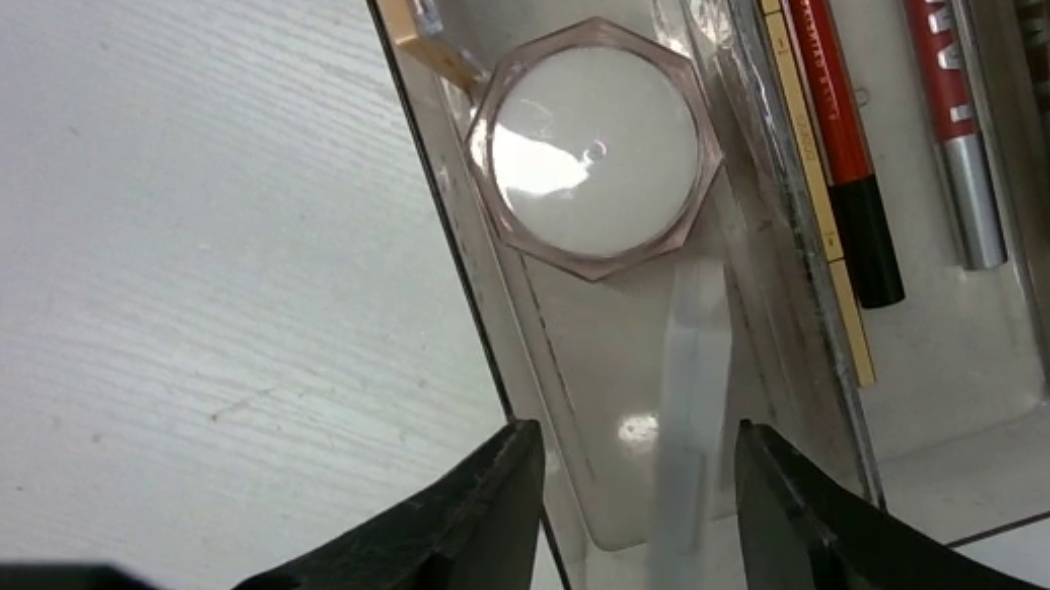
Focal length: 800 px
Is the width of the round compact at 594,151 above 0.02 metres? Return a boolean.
true

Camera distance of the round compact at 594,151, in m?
0.206 metres

